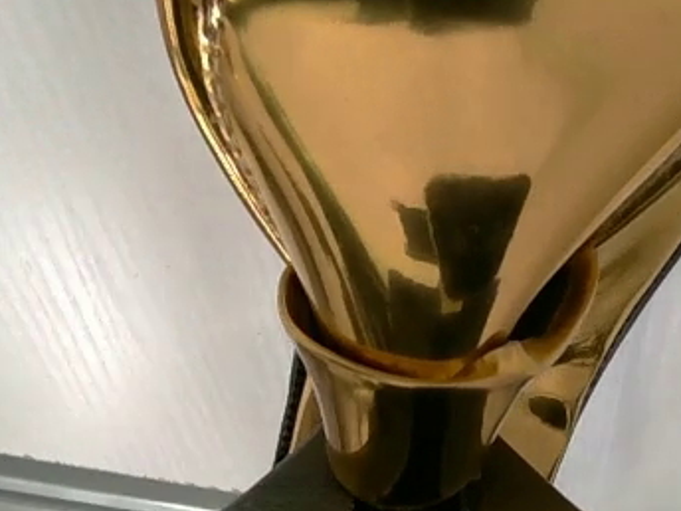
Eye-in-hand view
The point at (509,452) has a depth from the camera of 9 centimetres.
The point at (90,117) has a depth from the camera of 18 centimetres.
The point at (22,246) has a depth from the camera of 22 centimetres.
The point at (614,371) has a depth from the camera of 19 centimetres.
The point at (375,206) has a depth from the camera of 9 centimetres.
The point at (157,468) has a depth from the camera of 28 centimetres.
